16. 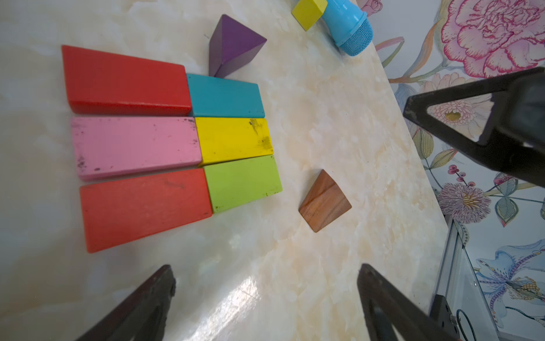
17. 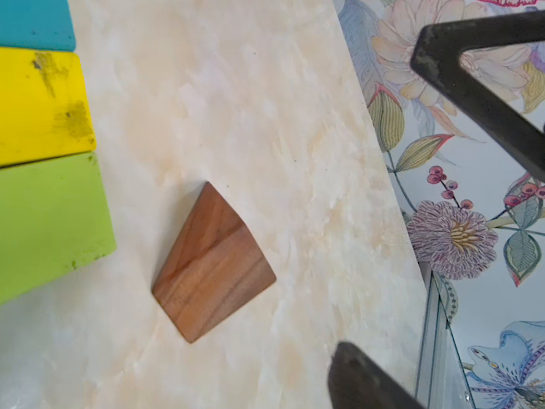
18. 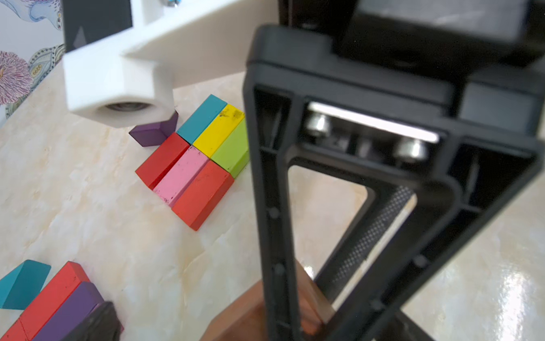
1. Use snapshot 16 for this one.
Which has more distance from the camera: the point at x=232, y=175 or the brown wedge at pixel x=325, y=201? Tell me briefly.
the brown wedge at pixel x=325, y=201
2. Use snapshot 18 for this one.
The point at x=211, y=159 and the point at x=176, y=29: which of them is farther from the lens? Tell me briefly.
the point at x=211, y=159
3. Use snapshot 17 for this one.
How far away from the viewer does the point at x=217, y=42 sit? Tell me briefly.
Depth: 21.8 centimetres.
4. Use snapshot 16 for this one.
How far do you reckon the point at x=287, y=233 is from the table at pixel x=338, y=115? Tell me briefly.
Around 16.7 centimetres, point to point.
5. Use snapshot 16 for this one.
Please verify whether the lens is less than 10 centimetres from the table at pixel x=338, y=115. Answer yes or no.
no
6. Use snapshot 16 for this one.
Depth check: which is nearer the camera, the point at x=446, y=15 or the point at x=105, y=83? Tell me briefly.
The point at x=105, y=83.
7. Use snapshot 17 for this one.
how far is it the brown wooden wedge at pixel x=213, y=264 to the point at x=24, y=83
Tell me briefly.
It comes to 9.2 centimetres.
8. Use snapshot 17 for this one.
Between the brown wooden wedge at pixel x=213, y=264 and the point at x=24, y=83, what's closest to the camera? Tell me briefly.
Closer: the point at x=24, y=83
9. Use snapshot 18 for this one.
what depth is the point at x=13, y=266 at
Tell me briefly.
About 28.2 centimetres from the camera.
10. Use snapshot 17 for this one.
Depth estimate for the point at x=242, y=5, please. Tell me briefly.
Looks like 25.2 centimetres.
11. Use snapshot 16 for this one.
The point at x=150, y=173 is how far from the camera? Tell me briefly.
The camera is 11.5 centimetres from the point at x=150, y=173.
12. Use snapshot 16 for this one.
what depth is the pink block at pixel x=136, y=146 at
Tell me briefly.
It's about 10.4 centimetres away.
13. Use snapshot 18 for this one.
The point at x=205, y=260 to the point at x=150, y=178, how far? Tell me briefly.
Around 10.4 centimetres, point to point.
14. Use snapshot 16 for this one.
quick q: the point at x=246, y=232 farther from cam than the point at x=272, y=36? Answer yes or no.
no
